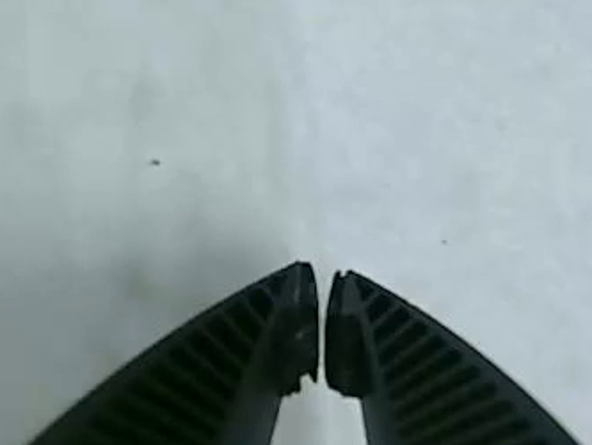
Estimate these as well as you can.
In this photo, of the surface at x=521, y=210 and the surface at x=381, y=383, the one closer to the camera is the surface at x=381, y=383.
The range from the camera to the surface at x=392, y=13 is 0.14 m.
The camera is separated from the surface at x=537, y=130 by 0.15 m.
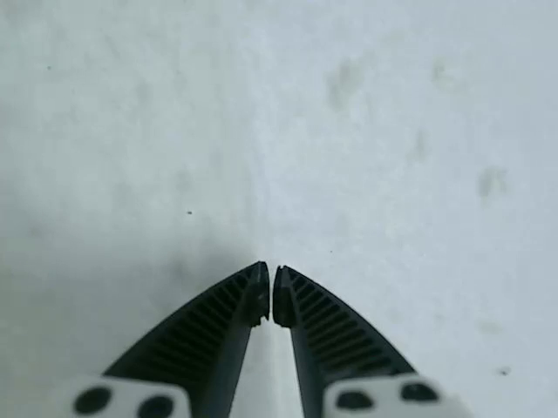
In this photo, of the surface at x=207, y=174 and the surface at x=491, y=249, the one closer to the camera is the surface at x=207, y=174.
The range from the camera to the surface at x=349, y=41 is 0.15 m.
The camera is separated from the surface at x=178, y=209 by 0.13 m.
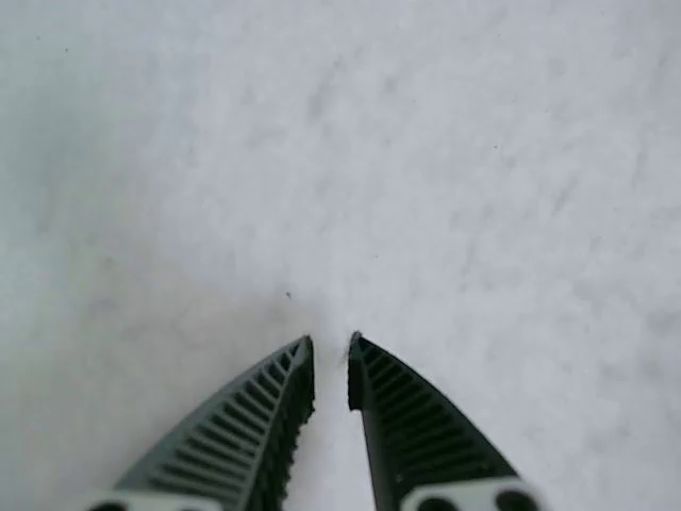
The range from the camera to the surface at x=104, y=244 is 0.15 m.
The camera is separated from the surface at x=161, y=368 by 0.14 m.
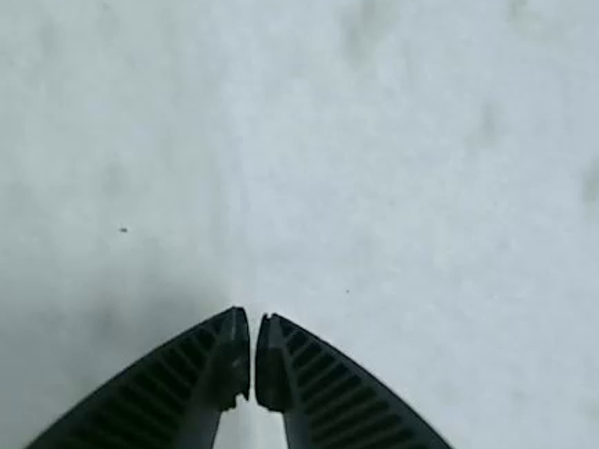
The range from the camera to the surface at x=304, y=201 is 0.15 m.
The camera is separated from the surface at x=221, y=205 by 0.14 m.
